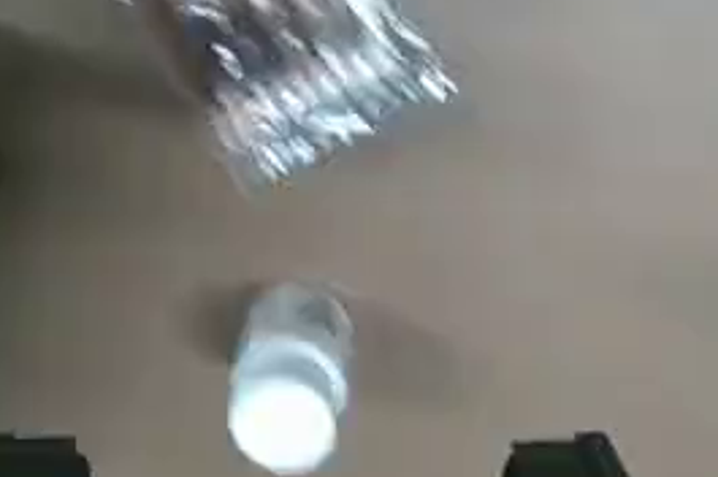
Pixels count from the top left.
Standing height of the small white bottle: 6 centimeters.
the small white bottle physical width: 3 centimeters.
